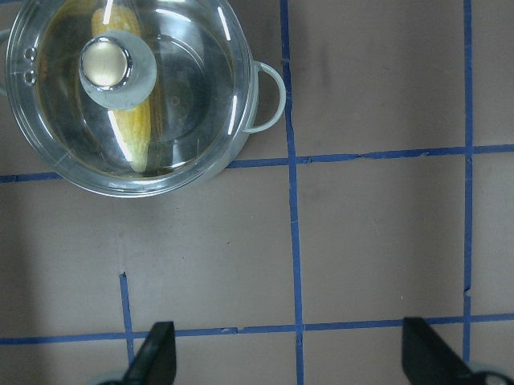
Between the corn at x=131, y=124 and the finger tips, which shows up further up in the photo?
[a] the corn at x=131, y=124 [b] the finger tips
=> [a]
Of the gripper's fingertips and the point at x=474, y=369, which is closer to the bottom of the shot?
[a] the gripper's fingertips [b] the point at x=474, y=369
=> [b]
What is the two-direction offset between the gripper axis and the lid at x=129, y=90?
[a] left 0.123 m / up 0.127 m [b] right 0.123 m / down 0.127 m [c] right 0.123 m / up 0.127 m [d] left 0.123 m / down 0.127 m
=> [a]
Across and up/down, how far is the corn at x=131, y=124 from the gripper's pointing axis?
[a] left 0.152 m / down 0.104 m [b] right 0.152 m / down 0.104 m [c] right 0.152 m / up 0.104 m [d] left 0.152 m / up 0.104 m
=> [d]
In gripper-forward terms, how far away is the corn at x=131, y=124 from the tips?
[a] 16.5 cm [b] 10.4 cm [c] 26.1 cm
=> [c]
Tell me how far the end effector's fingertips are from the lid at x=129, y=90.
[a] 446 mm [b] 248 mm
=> [b]
